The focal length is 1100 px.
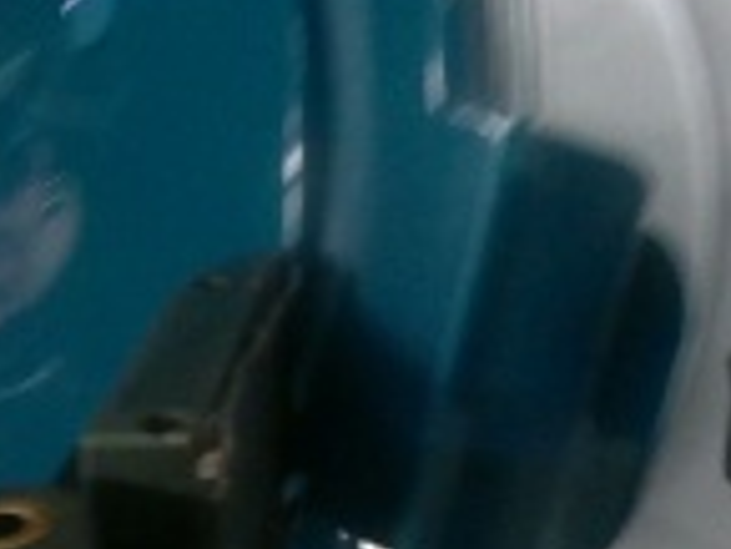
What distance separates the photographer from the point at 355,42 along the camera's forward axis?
11.2cm

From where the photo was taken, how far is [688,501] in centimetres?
16.1

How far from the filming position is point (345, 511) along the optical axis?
0.11 meters

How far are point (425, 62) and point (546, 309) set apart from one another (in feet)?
0.09

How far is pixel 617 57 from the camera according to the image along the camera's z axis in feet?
0.66

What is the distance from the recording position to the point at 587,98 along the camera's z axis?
20.2 cm

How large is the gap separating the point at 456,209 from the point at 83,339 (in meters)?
0.07

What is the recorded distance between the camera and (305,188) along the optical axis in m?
0.11

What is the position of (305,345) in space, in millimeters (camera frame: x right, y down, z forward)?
(-6, 7, 112)

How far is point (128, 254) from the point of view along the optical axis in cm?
14.8

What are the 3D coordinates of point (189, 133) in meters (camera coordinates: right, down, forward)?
(-0.022, -0.018, 0.139)

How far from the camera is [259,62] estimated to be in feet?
0.42

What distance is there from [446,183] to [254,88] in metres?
0.03

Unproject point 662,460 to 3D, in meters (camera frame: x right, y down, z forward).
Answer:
(0.046, 0.029, 0.167)

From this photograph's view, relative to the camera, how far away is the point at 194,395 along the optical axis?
7.7 centimetres
